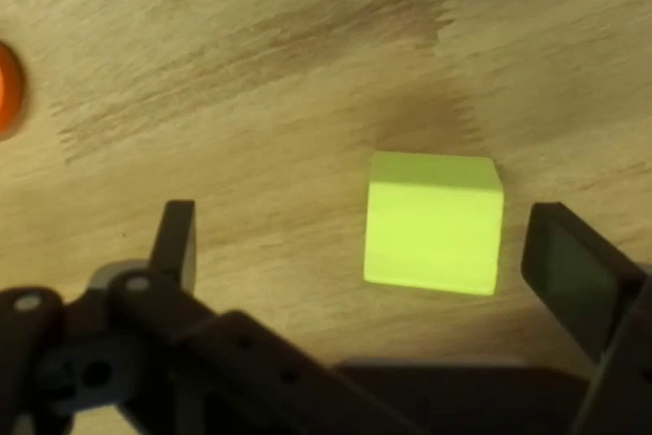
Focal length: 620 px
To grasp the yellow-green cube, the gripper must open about 0.03 m.
